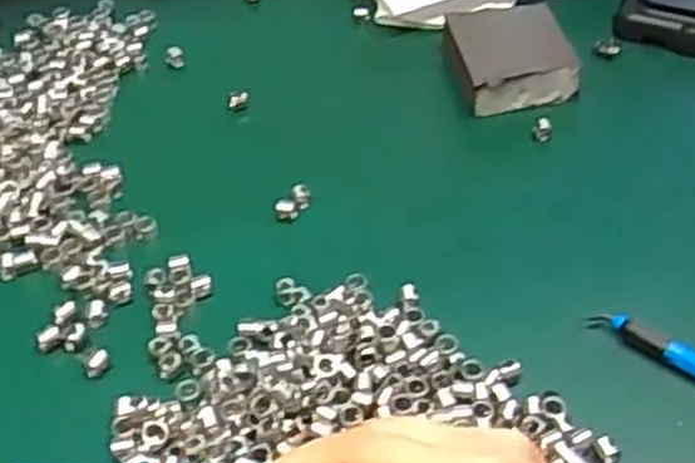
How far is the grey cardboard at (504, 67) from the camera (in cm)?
56.6
